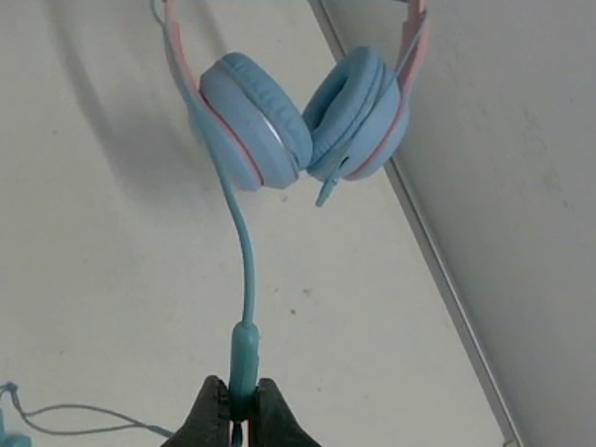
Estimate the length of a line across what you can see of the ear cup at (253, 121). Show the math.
Physical span: about 8.7 cm
Edges: (221, 57), (286, 187)
Apparent span = sqrt((286 - 221)^2 + (187 - 57)^2) = 145 px
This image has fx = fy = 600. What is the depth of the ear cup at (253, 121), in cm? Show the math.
Distance from the camera = focal length * physical span / apparent span = 600 * 8.7 / 145 = 36.0 cm
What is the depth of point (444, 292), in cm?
67.9
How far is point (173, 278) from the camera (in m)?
0.463
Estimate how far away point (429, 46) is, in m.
0.655
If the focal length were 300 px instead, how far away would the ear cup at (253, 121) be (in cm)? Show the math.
Distance from the camera = focal length * physical span / apparent span = 300 * 8.7 / 145 = 18.0 cm
